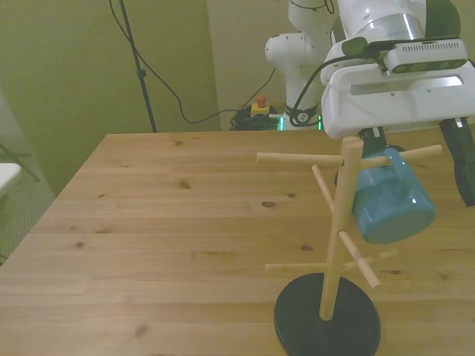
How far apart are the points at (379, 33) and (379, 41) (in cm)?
1.0
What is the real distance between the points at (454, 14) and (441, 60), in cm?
12.3
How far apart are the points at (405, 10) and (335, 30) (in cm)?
11.2
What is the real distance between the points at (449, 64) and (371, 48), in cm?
10.3
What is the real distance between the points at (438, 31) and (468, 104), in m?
0.145
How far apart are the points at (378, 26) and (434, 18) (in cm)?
13.7
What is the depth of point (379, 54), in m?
0.382
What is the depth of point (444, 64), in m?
0.397
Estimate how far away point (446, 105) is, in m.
0.379
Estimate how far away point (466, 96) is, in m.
0.384
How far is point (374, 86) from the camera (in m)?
0.386
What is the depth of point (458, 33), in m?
0.479
